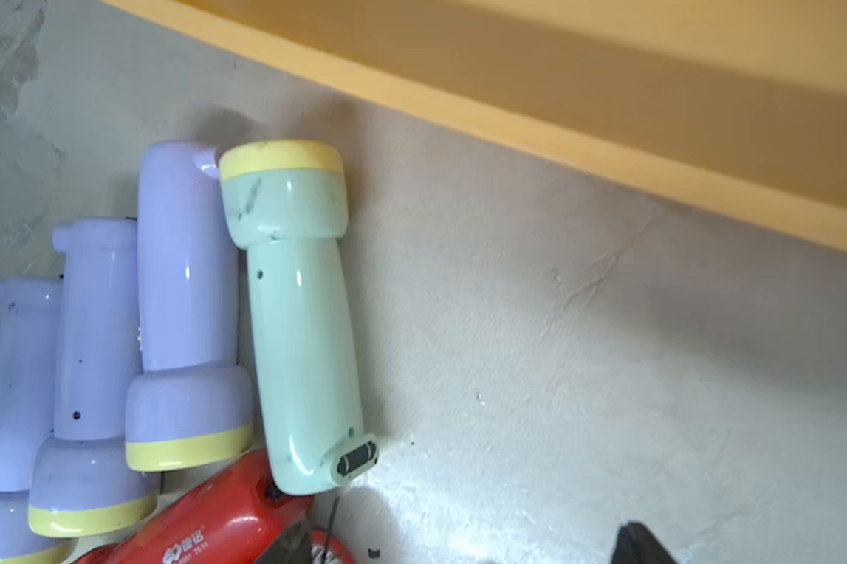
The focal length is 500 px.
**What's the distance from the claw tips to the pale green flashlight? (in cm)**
11.8

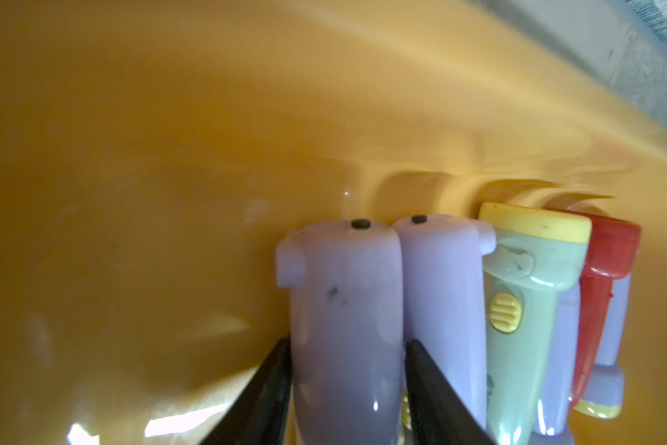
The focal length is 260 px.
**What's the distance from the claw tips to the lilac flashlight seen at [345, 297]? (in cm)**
3.4

